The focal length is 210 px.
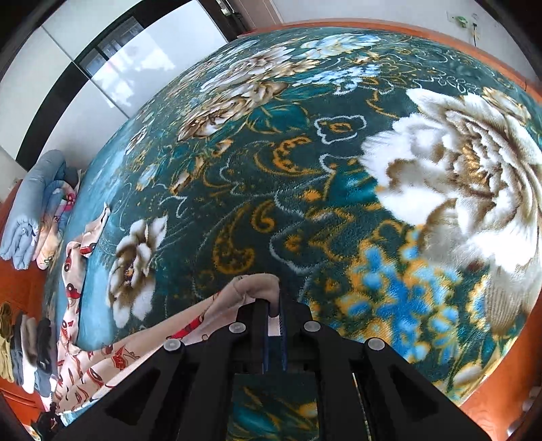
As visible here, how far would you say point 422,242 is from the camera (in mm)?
108

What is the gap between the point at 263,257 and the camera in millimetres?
155

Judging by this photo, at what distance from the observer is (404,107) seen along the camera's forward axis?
0.521 feet

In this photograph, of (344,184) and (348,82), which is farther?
(348,82)

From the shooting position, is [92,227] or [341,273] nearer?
[341,273]

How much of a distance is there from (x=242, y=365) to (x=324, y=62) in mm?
429

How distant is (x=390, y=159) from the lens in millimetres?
142

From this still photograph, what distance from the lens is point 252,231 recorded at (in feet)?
0.556

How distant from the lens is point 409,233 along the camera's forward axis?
0.375 ft

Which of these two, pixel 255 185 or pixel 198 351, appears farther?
pixel 255 185

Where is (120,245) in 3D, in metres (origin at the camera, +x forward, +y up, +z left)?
(0.297, -0.021, 0.260)

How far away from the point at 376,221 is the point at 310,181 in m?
0.065

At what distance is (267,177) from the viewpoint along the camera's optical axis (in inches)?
7.50

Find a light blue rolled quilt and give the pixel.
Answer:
[30, 210]

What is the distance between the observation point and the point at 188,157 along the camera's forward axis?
290 millimetres

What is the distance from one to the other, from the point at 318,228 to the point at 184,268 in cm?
13.1

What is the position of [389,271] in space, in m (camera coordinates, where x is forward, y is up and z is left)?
(0.111, -0.024, -0.073)

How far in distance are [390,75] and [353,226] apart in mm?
251
